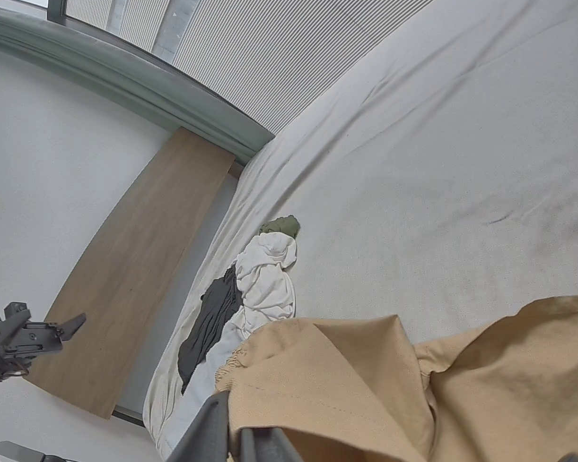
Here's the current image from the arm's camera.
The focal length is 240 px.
Out of point (x=386, y=373) and point (x=62, y=395), which one is the farther away?
point (x=62, y=395)
Out of point (x=155, y=103) and point (x=411, y=350), which one is the farther away?
point (x=155, y=103)
Out of point (x=193, y=276) and point (x=262, y=132), which one is the farther away?
point (x=262, y=132)
Checking: how far is point (x=71, y=141) from my camera right now? Give it in m. Just the number.
0.942
